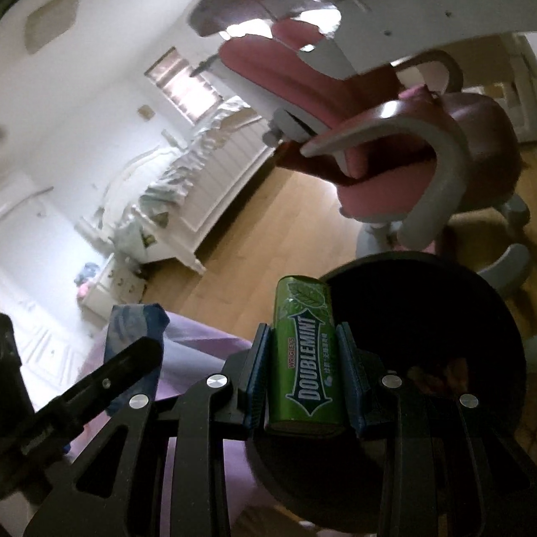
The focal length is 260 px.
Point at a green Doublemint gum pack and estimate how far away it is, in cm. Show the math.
Location: (304, 356)
Edge pixels: (272, 353), (337, 358)
Apparent span = sqrt((337 - 272)^2 + (358 - 353)^2) = 65 px
Actual span ≈ 2.7 cm
Depth = focal length * actual span / apparent span = 260 * 2.7 / 65 = 10.8 cm
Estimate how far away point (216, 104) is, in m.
3.404
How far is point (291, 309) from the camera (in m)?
0.116
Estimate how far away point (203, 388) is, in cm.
7.5
